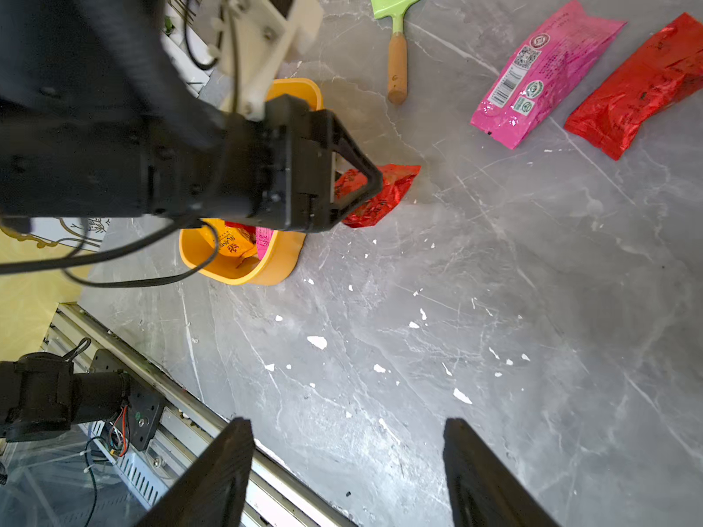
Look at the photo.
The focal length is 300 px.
Input: If the pink sachet located at [563, 48] switched sides relative to the gripper, would it end up on the camera's left?
Output: yes
Input: In a horizontally flipped copy of this photo, is the red sachet located at [683, 59] to the left or right of the pink sachet located at [563, 48]?
Output: left
